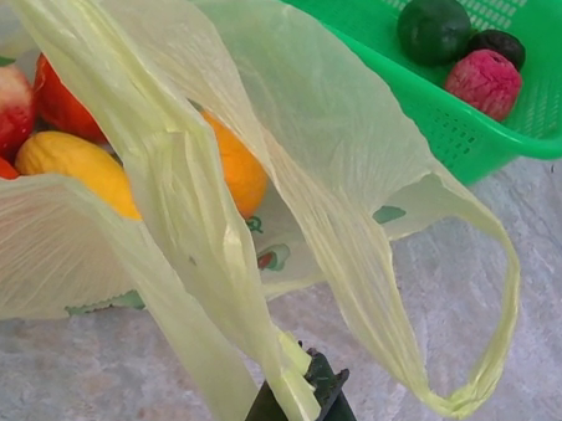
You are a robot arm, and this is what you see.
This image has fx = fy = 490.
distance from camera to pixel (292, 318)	31.4 cm
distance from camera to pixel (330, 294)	33.0 cm
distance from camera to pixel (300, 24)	29.4 cm
